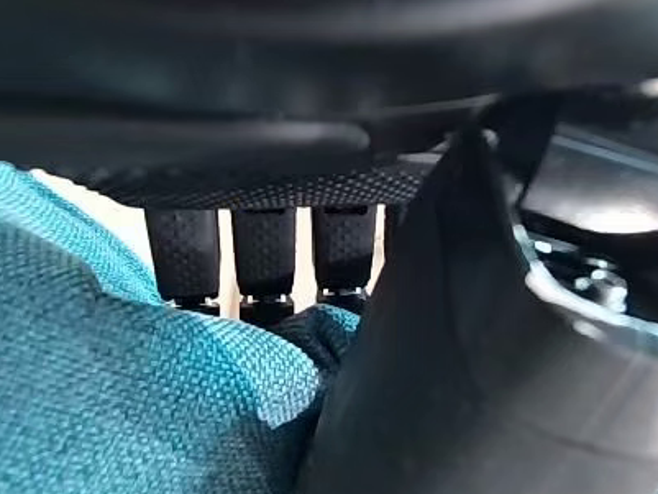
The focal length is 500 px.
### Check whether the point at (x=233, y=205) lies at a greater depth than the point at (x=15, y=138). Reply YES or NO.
YES.

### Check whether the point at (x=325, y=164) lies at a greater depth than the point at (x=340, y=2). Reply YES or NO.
YES.

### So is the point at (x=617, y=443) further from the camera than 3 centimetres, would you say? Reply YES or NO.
YES.

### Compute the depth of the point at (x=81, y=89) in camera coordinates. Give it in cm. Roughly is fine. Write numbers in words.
Six centimetres.

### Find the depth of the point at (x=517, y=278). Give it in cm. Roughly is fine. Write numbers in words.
Six centimetres.

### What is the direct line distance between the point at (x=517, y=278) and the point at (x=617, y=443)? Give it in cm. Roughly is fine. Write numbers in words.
Three centimetres.

